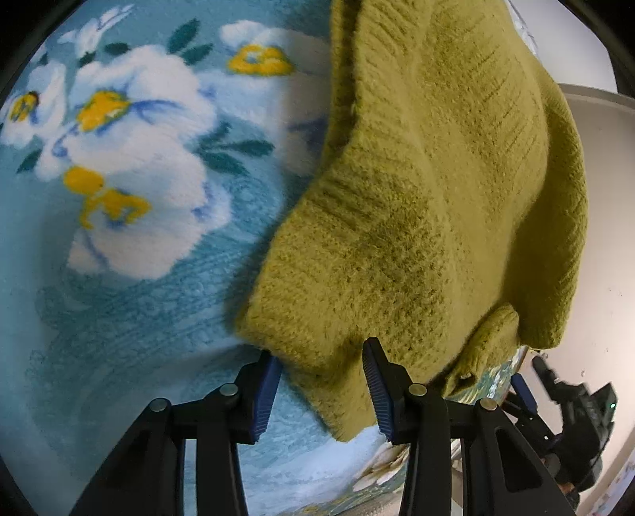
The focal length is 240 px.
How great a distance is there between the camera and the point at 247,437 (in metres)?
0.065
